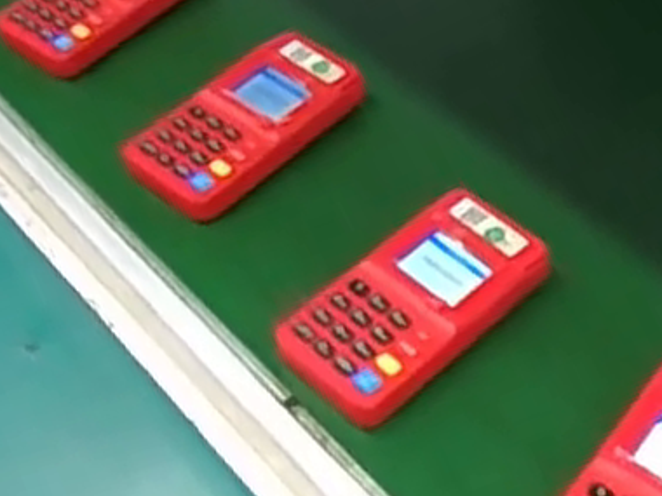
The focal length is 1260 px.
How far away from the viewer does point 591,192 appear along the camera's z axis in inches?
27.53

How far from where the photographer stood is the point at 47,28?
0.718 m

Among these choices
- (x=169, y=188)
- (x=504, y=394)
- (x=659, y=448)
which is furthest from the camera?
(x=169, y=188)

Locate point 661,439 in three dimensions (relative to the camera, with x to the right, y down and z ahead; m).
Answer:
(0.133, 0.077, 0.504)

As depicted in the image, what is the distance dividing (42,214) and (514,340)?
24.6cm

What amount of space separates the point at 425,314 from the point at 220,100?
174 mm

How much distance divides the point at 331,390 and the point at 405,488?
0.051m

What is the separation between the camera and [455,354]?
554mm

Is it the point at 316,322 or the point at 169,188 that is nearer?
the point at 316,322

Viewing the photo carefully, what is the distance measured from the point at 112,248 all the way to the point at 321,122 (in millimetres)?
127

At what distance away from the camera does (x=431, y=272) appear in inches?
22.45

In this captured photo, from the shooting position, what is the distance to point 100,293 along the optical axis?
1.971 ft

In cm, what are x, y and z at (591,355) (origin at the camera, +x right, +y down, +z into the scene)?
(11.9, 4.9, 57.2)

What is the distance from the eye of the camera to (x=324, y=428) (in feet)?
1.790

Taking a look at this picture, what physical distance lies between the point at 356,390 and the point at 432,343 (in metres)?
0.040

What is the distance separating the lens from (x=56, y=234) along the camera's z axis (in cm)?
62.9

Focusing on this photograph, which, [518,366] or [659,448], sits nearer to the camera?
[659,448]

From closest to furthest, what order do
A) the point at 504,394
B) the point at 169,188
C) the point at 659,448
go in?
the point at 659,448 < the point at 504,394 < the point at 169,188

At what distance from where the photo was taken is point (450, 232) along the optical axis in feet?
1.911

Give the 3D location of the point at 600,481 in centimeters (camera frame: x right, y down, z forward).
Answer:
(10.6, 9.2, 49.2)

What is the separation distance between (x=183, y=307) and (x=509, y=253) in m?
0.151

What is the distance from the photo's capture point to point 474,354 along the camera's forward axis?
1.832 ft
